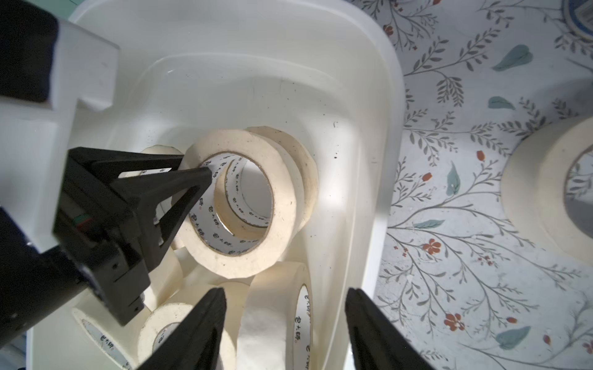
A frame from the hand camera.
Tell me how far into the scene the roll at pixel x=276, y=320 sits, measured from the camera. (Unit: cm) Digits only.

14.7

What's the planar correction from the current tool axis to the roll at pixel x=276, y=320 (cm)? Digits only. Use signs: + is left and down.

[+0.8, +6.0]

